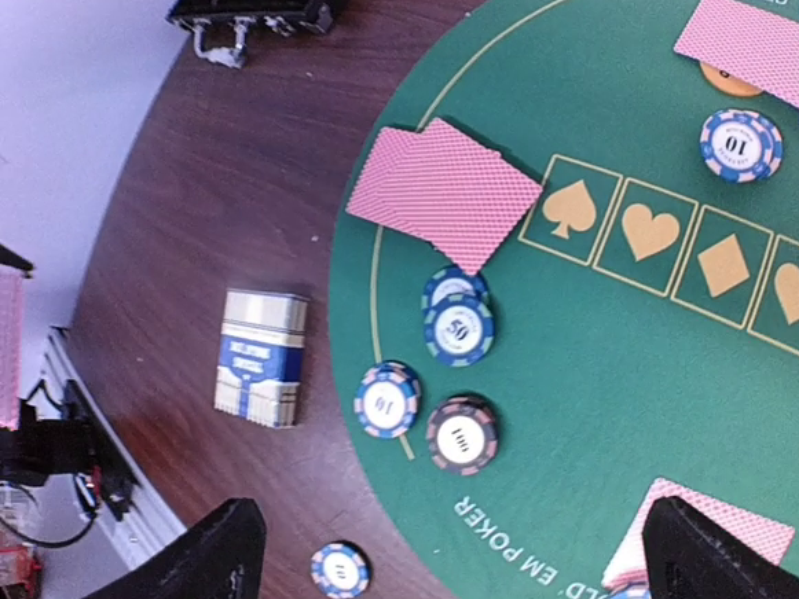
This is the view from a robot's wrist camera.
the orange disc sideways correction - 16 centimeters to the right
forward gap from fingertips along the approach axis to the orange disc - 19 centimeters
